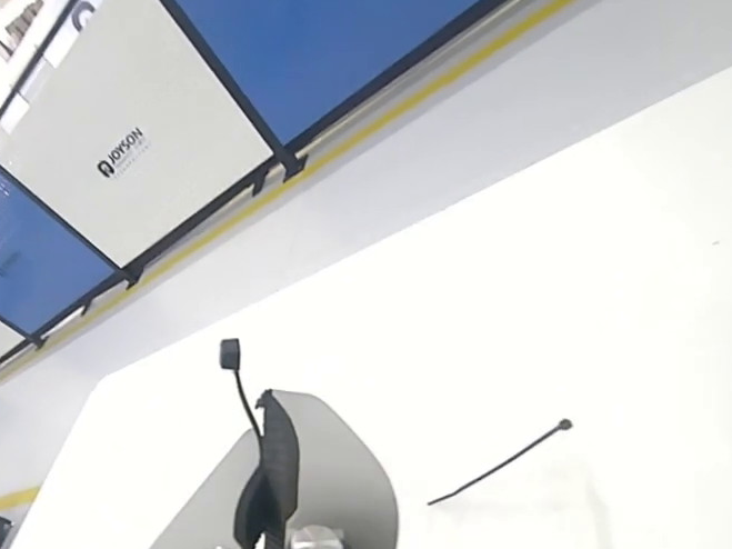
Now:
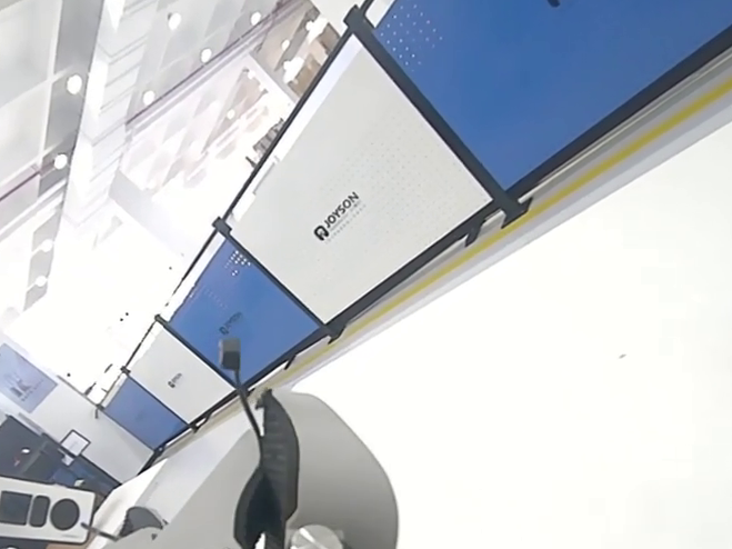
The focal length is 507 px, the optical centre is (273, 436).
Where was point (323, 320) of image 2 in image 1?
[119, 264]
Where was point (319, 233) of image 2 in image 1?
[103, 169]
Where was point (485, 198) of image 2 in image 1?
[267, 150]
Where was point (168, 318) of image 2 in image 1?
out of view
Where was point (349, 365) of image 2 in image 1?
[150, 374]
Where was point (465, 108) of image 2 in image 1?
[240, 54]
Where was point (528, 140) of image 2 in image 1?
[298, 98]
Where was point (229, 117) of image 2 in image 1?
out of view
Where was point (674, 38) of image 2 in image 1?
[410, 25]
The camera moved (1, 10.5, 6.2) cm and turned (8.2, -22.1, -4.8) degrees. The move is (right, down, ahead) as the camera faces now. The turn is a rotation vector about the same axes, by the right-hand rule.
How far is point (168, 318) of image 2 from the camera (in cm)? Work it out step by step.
Match in image 1: out of view, so can't triangulate
Depth ≈ 382.6 cm
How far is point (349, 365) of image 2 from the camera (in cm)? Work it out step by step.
Match in image 1: (150, 374)
Lens distortion: small
Without the rotation = (150, 374) rotated by (-8.2, 22.1, 4.8) degrees = (351, 446)
Parallax in y = 446 − 365 = 81 px
Pixels from centre = 446 − 436 = 10 px
Depth = (focal length × move down − pixels from centre × move ahead) / parallax = (507 × 10.5 − 10 × 6.2) / 81 = (5323.5 − 62) / 81 = 5261.5 / 81 = 65.0 cm
